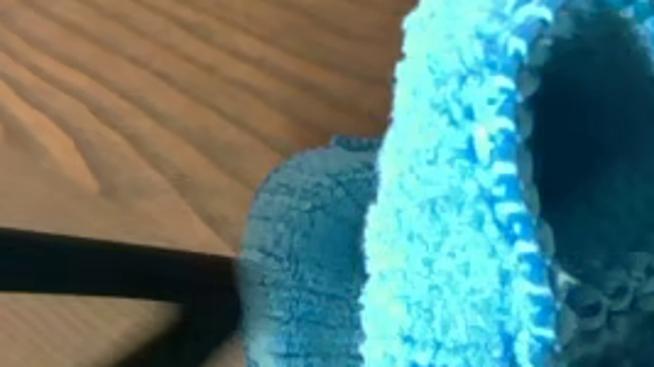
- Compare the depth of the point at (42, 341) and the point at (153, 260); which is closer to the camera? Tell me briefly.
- Should be the point at (153, 260).
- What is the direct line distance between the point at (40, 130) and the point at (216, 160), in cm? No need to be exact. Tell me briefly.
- Estimated: 8 cm.
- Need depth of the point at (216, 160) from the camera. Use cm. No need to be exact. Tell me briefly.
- 26 cm, roughly.
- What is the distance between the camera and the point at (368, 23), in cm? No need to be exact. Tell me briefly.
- Maybe 24 cm.
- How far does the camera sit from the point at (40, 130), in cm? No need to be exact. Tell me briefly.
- 31 cm or so.
